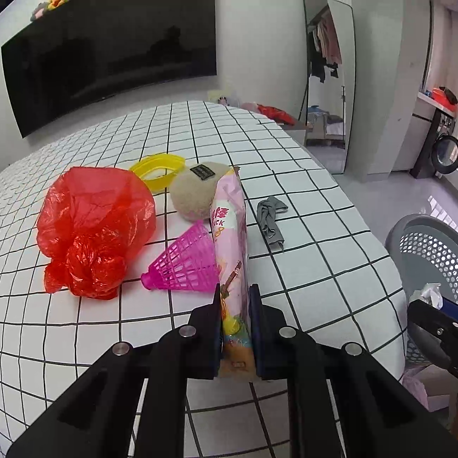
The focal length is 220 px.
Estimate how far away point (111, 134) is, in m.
0.41
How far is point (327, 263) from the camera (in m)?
0.18
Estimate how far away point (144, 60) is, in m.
0.84
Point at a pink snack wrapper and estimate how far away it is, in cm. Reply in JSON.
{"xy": [231, 246], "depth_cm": 11.4}
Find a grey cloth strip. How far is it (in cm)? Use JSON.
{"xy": [270, 218], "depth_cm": 21.4}
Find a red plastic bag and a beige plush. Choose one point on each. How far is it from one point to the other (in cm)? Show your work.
Red plastic bag: at (92, 225), depth ≈ 15.2 cm
Beige plush: at (194, 193), depth ≈ 19.6 cm
Offset across the image ≈ 8.7 cm
Depth offset = 19.6 - 15.2 = 4.4 cm
Straight-line distance = √(offset across the image² + depth offset²) = √(8.7² + 4.4²) = 9.7 cm
